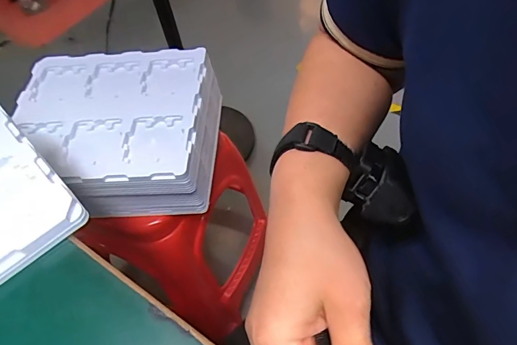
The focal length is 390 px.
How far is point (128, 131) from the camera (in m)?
0.632
